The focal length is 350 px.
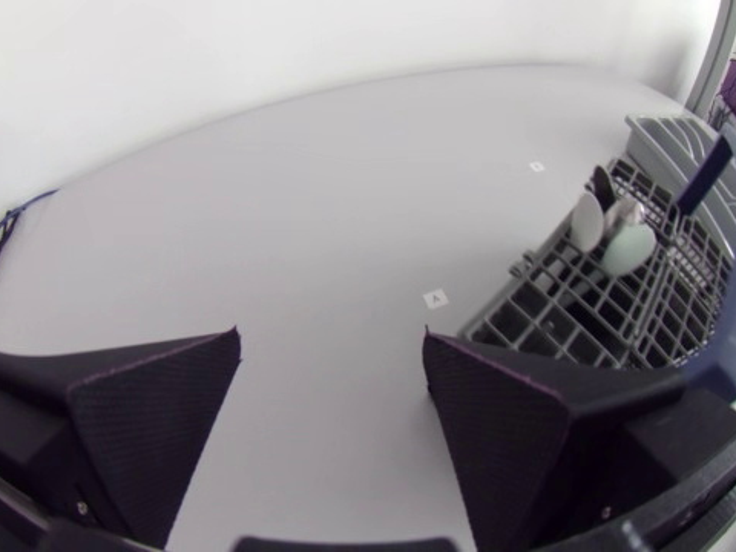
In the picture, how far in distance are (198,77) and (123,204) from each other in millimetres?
209

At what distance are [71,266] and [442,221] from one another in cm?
44.1

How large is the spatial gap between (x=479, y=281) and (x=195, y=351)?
264 mm

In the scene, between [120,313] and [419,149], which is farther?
[419,149]

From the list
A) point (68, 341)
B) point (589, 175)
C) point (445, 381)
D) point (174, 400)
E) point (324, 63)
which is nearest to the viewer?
point (174, 400)

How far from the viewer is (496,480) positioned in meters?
0.059

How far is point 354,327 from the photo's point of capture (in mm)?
280

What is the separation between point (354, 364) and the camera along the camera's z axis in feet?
0.864

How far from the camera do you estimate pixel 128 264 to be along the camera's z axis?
31.4 centimetres

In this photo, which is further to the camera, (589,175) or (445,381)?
(589,175)

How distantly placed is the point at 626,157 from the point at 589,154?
8.2cm

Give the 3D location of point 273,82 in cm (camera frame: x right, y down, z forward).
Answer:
(-13.9, -29.0, 44.9)

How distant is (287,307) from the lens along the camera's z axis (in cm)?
29.0

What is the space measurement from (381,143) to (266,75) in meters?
0.214

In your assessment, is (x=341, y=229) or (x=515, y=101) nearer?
(x=341, y=229)

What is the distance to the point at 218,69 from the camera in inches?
15.57

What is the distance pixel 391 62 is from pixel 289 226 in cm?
35.8

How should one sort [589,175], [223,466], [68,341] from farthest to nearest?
[589,175] → [68,341] → [223,466]

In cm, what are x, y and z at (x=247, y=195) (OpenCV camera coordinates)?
(-13.3, -8.8, 36.1)

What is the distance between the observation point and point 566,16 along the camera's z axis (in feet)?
1.599

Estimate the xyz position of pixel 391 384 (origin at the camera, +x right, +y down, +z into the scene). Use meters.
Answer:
(0.019, 0.082, 0.255)

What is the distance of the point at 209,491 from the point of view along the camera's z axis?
206mm

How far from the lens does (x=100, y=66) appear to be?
0.985ft
